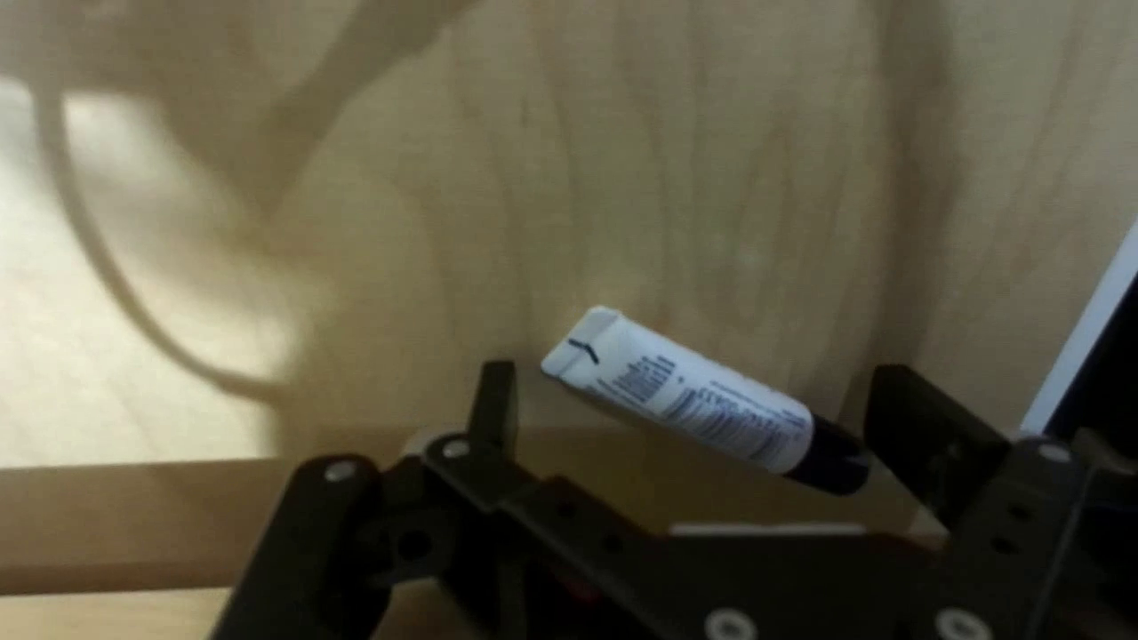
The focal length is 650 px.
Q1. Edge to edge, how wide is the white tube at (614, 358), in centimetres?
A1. 1.7 centimetres

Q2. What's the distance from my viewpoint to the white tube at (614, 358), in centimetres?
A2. 14.2 centimetres

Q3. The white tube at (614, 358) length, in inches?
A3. 2.4 inches

